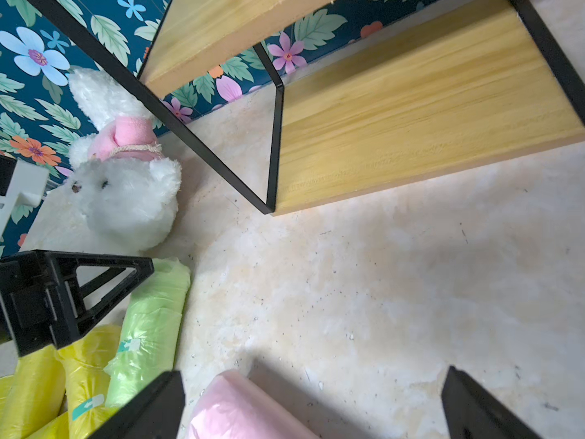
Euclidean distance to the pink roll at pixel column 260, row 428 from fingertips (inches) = 5.0
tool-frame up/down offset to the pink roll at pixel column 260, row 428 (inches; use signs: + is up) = -4.4
